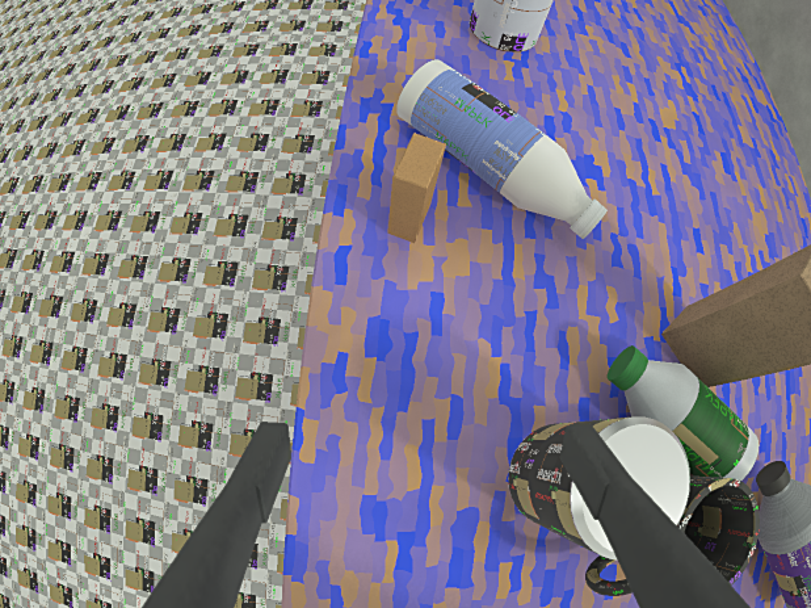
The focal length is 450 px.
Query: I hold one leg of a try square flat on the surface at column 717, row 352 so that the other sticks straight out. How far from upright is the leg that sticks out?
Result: 90°
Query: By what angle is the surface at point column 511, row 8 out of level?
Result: 90°
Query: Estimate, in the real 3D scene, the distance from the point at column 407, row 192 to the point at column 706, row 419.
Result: 25 cm
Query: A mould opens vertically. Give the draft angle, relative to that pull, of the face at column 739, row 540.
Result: 0°
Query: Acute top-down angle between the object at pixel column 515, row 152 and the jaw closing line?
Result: 41°
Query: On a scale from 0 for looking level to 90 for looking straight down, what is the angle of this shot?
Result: 73°
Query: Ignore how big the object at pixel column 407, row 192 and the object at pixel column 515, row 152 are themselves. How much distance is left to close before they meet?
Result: 3 cm
